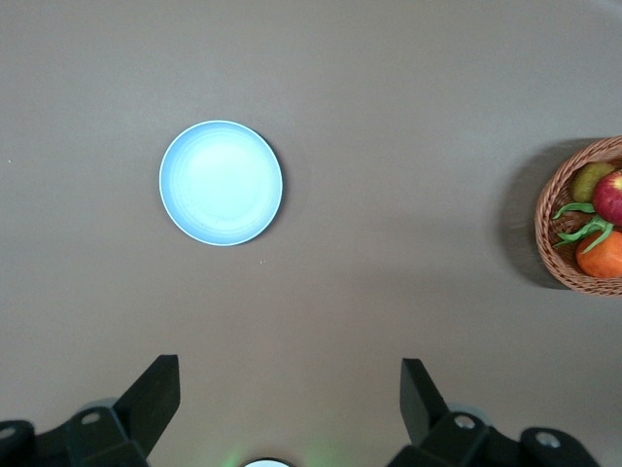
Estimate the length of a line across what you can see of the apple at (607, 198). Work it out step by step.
Physical span ≈ 6.2 cm
Opposite edges: (607, 175), (607, 221)
Span in pixels = 221 − 175 = 46 px
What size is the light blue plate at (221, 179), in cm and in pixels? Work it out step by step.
Physical span ≈ 19.7 cm
Opposite edges: (176, 138), (265, 227)
Span in pixels = √((265 − 176)² + (227 − 138)²) = 126 px
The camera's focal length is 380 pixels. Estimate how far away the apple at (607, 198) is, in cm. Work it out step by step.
Distance = focal length × physical span ÷ span in pixels = 380 × 6.2 ÷ 46 = 51.2 cm
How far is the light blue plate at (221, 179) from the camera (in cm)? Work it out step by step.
Distance = focal length × physical span ÷ span in pixels = 380 × 19.7 ÷ 126 = 59.4 cm
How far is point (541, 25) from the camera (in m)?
0.563
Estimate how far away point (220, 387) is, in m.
0.684
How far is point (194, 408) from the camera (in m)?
0.693
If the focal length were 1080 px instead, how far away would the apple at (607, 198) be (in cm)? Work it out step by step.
Distance = focal length × physical span ÷ span in pixels = 1080 × 6.2 ÷ 46 = 145.6 cm
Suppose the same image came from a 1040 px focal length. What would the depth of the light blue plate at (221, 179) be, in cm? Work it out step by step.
Distance = focal length × physical span ÷ span in pixels = 1040 × 19.7 ÷ 126 = 162.6 cm
